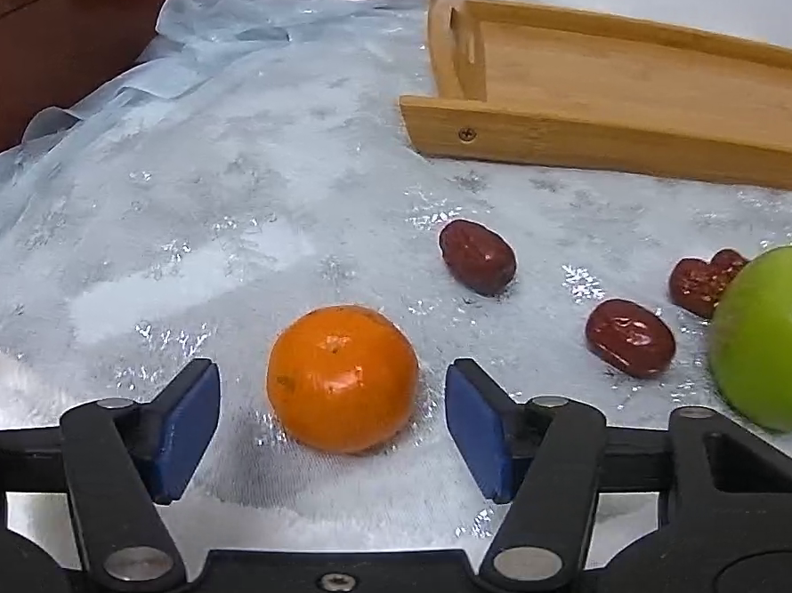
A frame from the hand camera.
1. Report the depth value at the tangerine seen at (342, 374). (in inches)
Roughly 6.6 inches from the viewpoint.
2. I need the width of the tangerine seen at (342, 374). (in inches)
Just about 1.6 inches.
